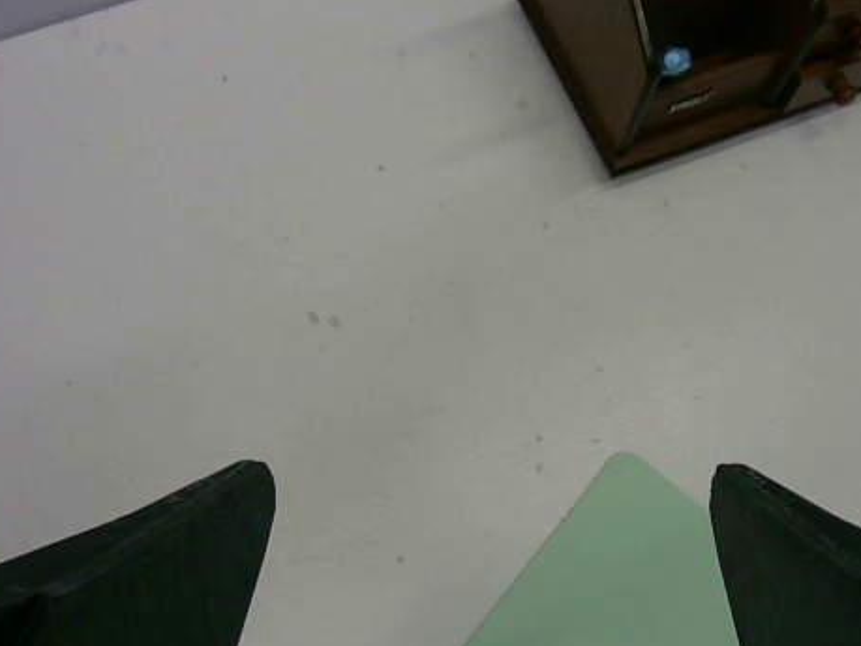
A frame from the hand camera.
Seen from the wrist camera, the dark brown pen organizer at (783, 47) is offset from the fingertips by 15.3 cm right.
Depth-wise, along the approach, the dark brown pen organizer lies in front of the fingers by 32.3 cm.
